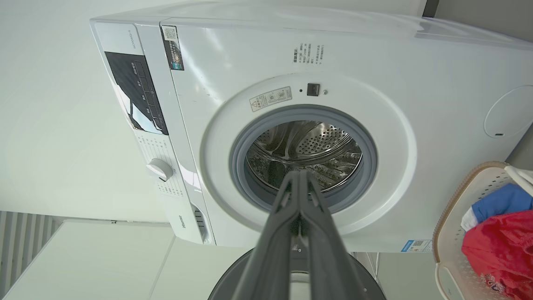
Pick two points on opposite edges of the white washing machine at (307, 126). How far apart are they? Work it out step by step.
True size ≈ 79.9 cm
Edges: (127, 120), (521, 135)
Size in the image = √((521 - 127)² + (135 - 120)²) = 394 px
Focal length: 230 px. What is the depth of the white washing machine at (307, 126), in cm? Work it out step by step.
Depth = focal length · true size / size in the image = 230 · 79.9 / 394 = 46.6 cm
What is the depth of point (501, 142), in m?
0.470
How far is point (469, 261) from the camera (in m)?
0.493
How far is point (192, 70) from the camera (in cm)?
37.6
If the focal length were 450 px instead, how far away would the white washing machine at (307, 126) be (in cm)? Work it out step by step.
Depth = focal length · true size / size in the image = 450 · 79.9 / 394 = 91.3 cm
